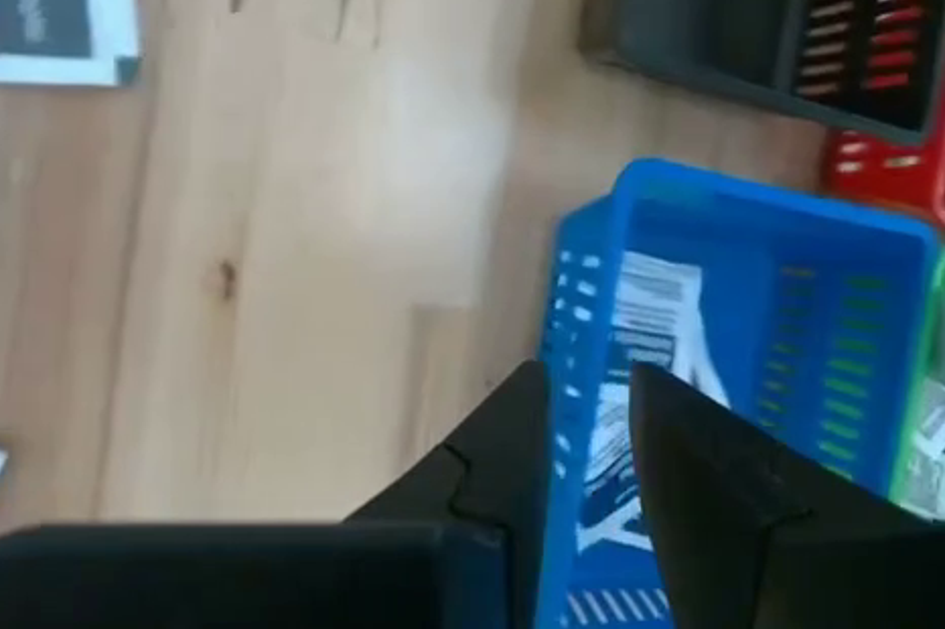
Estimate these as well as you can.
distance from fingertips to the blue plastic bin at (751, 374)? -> About 15 centimeters.
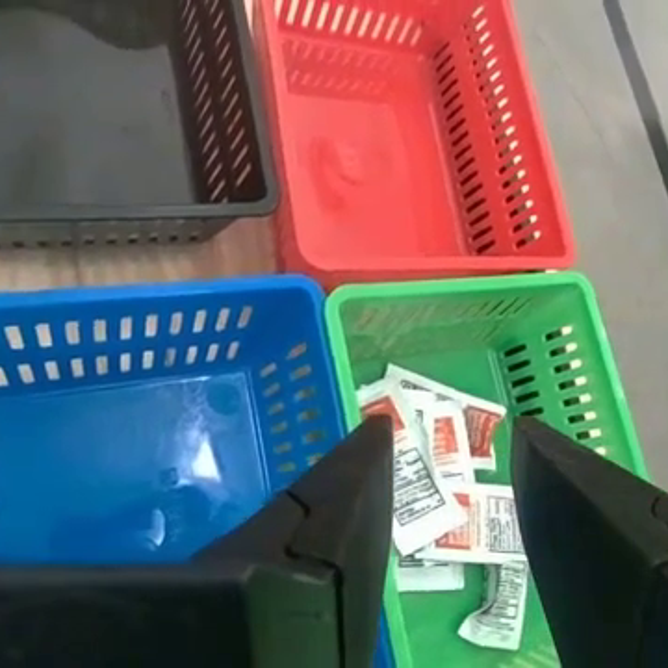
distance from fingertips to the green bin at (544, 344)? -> About 15 centimeters.
